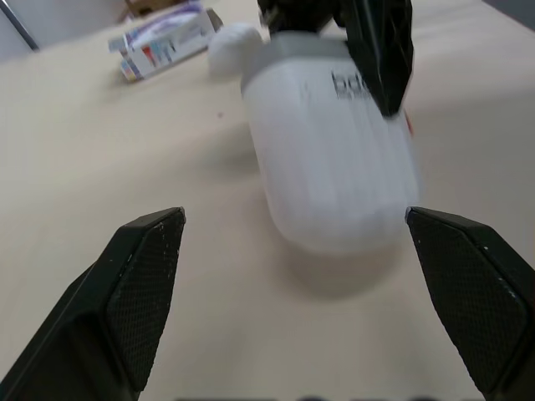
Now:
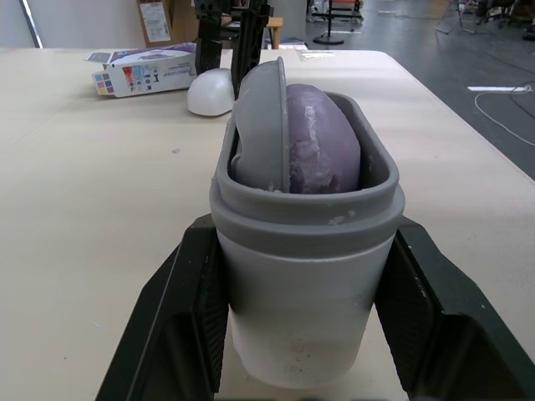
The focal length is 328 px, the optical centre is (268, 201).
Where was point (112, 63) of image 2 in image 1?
[131, 48]
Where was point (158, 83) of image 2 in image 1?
[176, 52]
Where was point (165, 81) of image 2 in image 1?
[182, 49]
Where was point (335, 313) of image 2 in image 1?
moved
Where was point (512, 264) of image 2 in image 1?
out of view
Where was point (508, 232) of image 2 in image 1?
out of view
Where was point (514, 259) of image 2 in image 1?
out of view
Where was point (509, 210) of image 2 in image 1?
out of view
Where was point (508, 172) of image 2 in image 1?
out of view
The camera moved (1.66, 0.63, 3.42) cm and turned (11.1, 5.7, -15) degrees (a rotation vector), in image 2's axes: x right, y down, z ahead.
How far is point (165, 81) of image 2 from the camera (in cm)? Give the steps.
In image 1: (182, 49)
Lens distortion: small
With the camera's turn undone = (182, 49) rotated by (-11.1, -5.7, 15) degrees = (187, 98)
Parallax in x = 187 - 165 = 22 px
Pixels from centre = 187 - 268 = -81 px
Depth = (focal length × move right - pixels from centre × move ahead) / parallax = (328 × 1.66 - (-81) × 3.42) / 22 = (544.48 - (-277.02)) / 22 = 821.5 / 22 = 37.3 cm
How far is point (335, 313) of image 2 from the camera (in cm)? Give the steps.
In image 1: it moved, so can't triangulate
Depth by eye ≈ 7.3 cm
